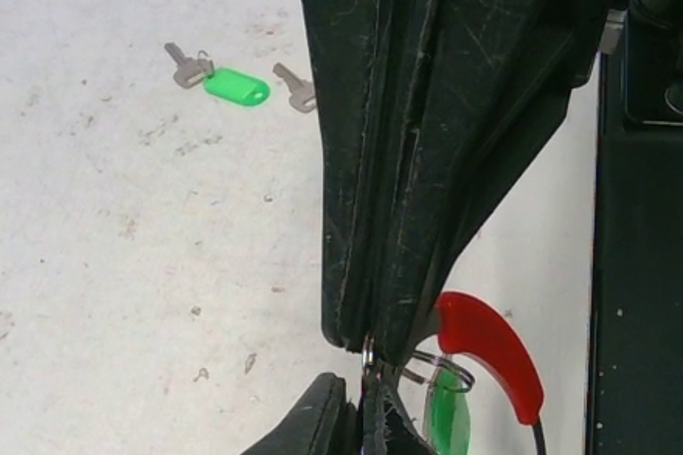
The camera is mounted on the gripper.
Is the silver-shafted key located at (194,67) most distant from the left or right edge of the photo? Right
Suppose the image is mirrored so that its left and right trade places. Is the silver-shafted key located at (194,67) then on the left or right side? Right
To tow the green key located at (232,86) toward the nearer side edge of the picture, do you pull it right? No
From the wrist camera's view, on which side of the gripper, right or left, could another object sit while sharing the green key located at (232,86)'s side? Left
